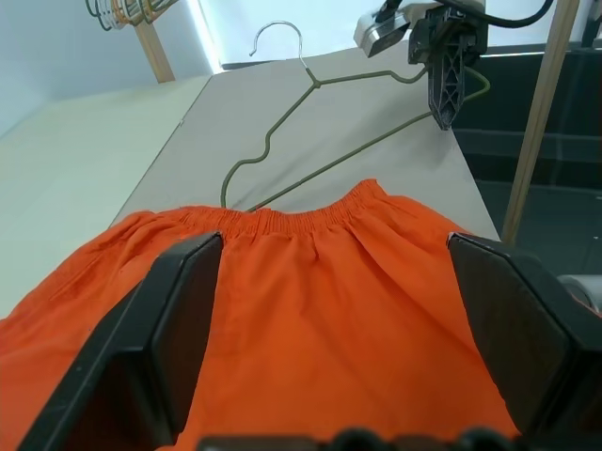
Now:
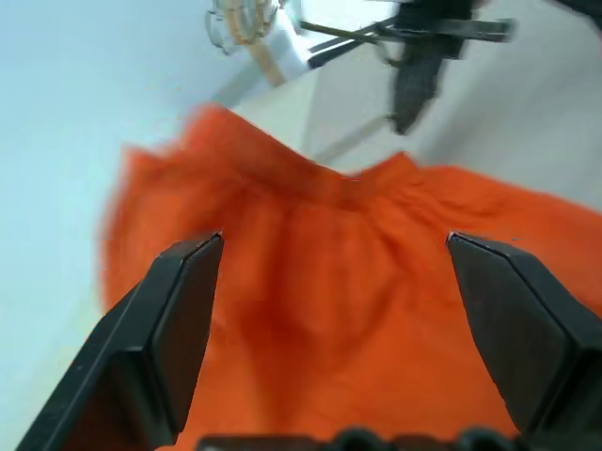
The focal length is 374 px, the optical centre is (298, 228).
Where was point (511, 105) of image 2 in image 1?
[361, 148]
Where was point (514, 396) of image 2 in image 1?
on the gripper
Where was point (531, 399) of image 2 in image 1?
on the gripper
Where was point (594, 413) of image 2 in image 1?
on the gripper
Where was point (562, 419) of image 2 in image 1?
on the gripper
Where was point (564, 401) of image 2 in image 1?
on the gripper
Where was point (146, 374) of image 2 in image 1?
on the gripper
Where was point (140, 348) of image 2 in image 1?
on the gripper
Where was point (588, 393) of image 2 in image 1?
on the gripper
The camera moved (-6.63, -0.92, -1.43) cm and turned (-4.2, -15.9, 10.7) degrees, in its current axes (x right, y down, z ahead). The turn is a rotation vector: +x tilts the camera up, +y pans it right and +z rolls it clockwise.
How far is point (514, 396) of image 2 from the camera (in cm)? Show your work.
Same point in image 1: it moves with the camera, so can't triangulate
Depth by eye ≈ 7.4 cm
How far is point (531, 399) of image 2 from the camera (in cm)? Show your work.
Same point in image 1: it moves with the camera, so can't triangulate
Depth by eye ≈ 6.9 cm
